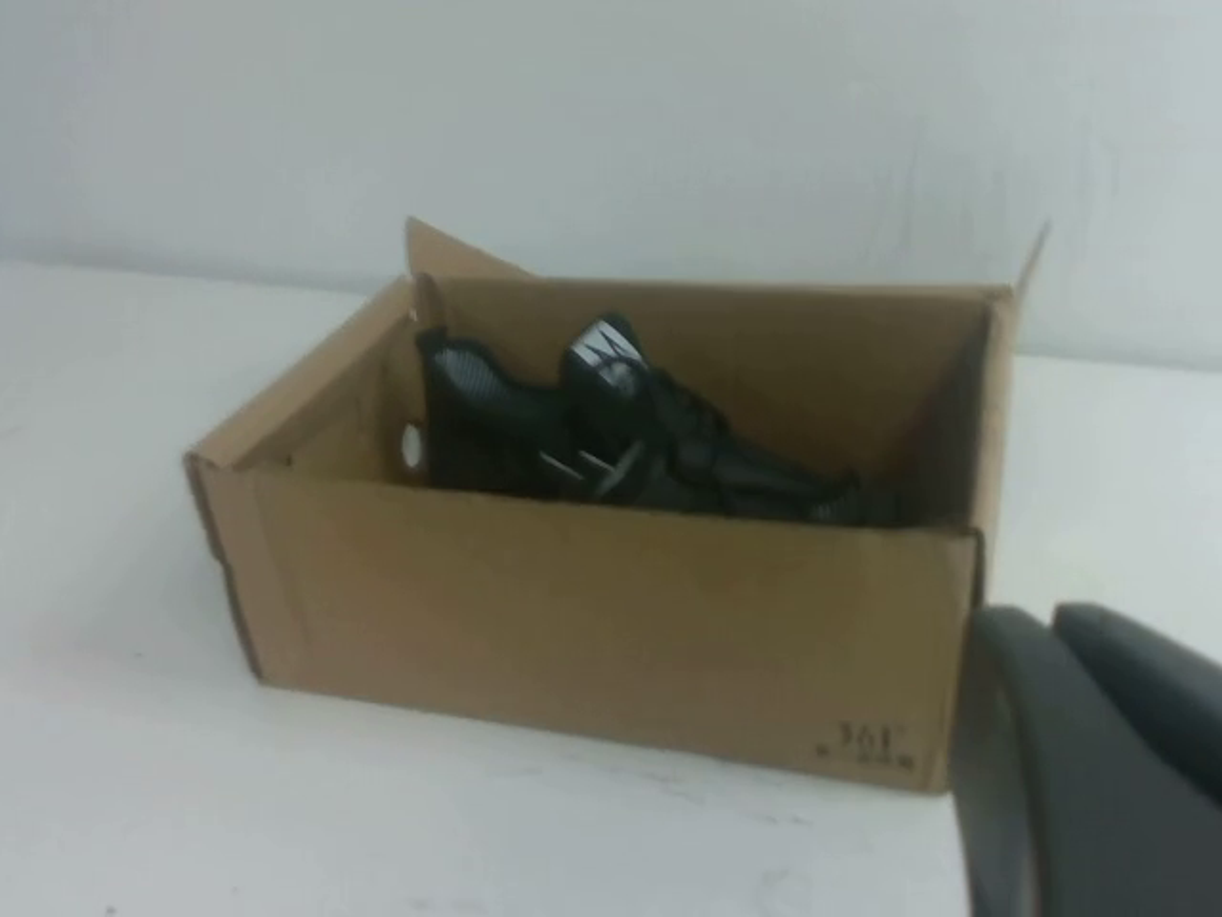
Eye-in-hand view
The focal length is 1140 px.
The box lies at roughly 44.9 cm from the camera.
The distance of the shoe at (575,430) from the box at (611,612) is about 14.8 cm.
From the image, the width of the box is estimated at 32.0 cm.
